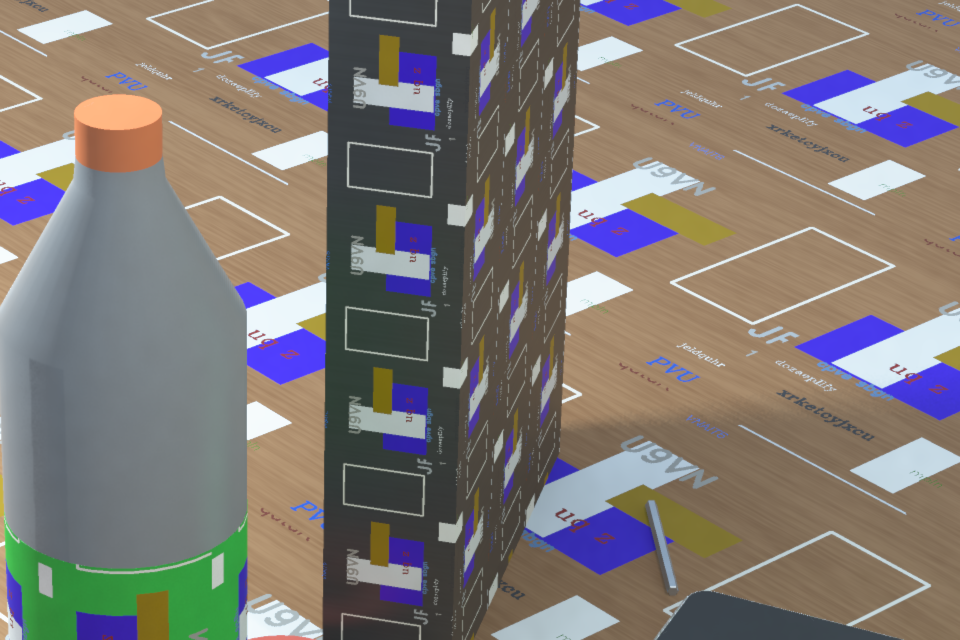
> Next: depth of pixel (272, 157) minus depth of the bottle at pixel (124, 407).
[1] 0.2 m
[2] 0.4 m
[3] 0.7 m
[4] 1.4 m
3
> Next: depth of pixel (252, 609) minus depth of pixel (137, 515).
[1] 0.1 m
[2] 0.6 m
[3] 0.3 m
3
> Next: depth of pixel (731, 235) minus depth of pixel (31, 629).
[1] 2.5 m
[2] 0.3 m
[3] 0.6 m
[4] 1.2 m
3
